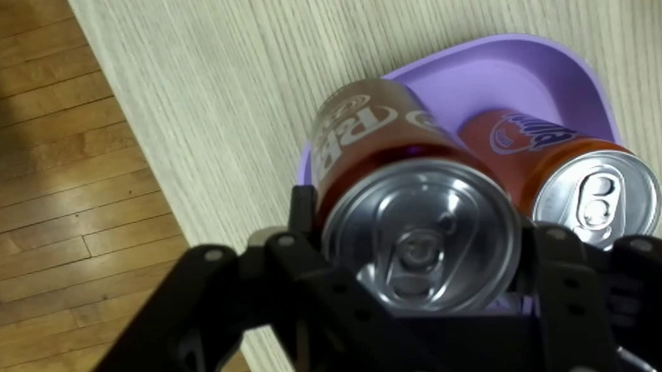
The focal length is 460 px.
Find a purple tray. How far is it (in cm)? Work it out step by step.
Pixel: (504, 71)
Endpoints: (385, 75), (603, 91)
Span in pixels = sqrt((603 - 385)^2 + (91 - 75)^2) = 219 px
Real span: about 12.2 cm
Distance = focal length * real span / span in pixels = 460 * 12.2 / 219 = 25.6 cm
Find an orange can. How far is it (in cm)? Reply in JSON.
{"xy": [580, 185], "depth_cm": 19.3}
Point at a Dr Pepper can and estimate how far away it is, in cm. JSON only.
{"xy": [418, 215], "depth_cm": 13.0}
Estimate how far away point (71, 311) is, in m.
1.166
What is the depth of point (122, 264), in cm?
112.4
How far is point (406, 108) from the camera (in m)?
0.164
